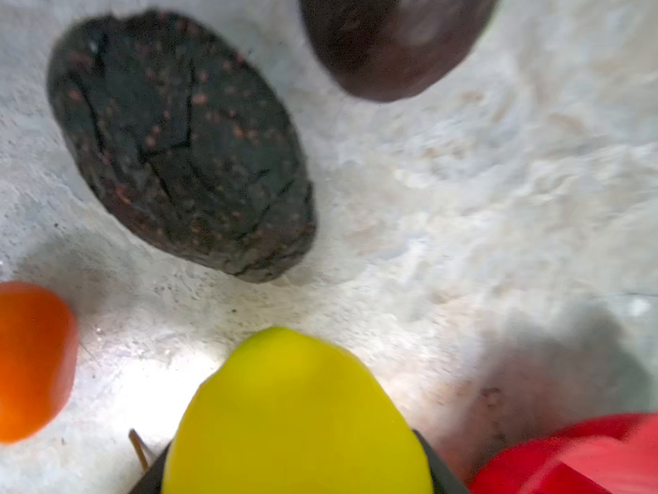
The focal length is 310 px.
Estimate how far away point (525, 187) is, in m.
0.170
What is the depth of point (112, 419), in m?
0.126
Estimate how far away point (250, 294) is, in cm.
13.4
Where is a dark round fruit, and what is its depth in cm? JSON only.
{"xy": [176, 124], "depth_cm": 6.4}
